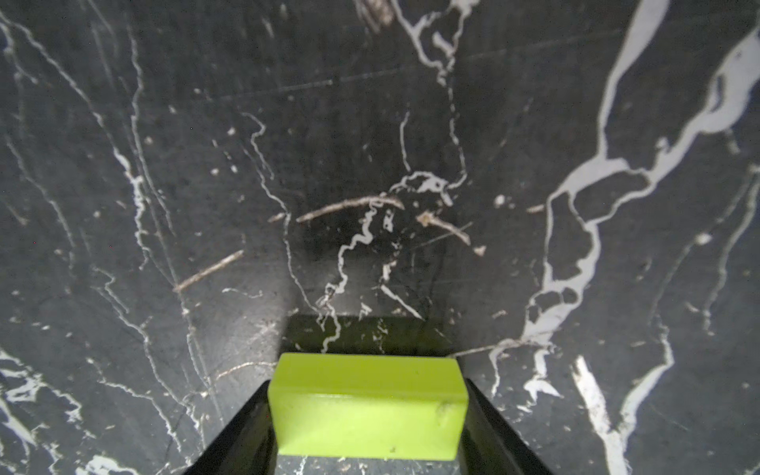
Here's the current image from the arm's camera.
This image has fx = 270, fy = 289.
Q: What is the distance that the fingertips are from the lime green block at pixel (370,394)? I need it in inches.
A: 0.7 inches.
